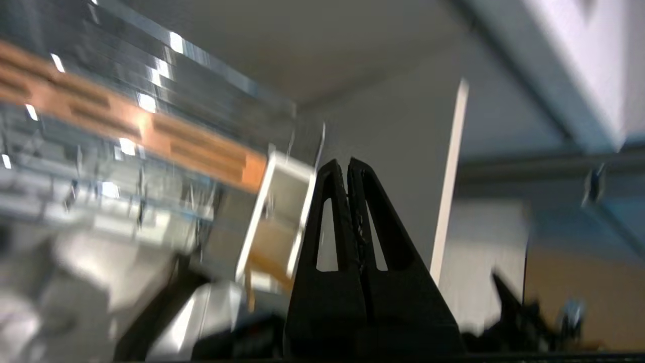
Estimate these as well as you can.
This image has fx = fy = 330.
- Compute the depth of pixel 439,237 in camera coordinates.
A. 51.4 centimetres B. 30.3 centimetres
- B
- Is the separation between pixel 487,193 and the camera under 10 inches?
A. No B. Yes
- A
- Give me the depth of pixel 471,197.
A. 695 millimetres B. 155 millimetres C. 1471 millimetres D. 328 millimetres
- A
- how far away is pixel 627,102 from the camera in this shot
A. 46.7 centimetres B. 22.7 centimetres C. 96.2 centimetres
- A
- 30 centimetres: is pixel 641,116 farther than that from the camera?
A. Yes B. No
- A
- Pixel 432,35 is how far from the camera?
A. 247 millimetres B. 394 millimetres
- B
